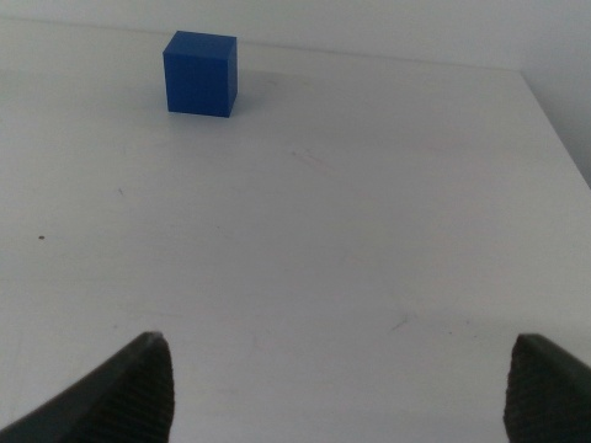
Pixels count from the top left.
What's the actual width across the blue cube near <200, 54>?
A: 9.3 cm B: 3.8 cm C: 6.0 cm
C
Range to the blue cube near <200, 54>?
A: 18.2 cm B: 44.1 cm C: 68.6 cm D: 28.4 cm
B
